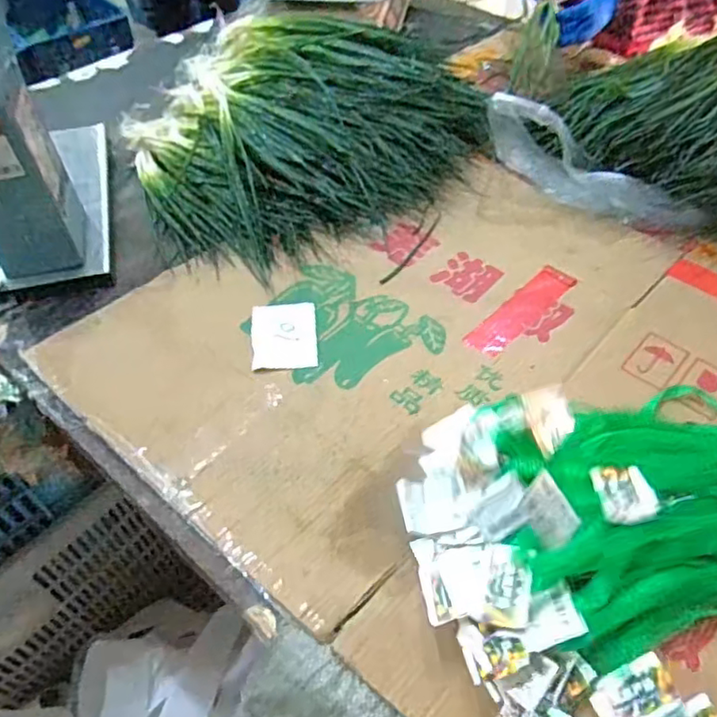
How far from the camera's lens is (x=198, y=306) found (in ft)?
2.567

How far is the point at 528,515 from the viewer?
0.471 metres

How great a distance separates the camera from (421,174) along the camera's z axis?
2.847ft

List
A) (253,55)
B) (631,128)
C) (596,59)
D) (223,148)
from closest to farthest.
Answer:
1. (631,128)
2. (223,148)
3. (253,55)
4. (596,59)

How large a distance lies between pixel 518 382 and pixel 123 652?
25.84 inches

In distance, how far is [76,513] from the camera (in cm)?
87.0

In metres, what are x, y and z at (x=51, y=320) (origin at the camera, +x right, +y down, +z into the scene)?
(-0.370, -0.043, 0.788)

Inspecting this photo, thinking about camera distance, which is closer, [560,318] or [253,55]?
[560,318]

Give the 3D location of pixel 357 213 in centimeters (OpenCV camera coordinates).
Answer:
(0.1, -19.3, 85.9)

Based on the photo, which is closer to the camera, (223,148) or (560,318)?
(560,318)

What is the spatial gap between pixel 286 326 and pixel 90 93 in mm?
755

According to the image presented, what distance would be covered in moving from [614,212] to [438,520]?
533mm

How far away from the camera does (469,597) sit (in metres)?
0.463

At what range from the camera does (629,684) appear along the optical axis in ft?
1.439

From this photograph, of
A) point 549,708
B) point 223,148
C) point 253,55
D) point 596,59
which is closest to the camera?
point 549,708

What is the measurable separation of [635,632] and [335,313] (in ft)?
1.547

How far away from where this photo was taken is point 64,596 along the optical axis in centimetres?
89.0

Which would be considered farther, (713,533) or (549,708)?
(713,533)

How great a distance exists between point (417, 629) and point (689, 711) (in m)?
0.214

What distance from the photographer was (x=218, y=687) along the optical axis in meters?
0.876

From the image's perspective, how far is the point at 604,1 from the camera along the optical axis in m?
1.059

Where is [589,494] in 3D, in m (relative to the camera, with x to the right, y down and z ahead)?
(0.198, 0.117, 0.513)

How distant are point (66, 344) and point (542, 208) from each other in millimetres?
624
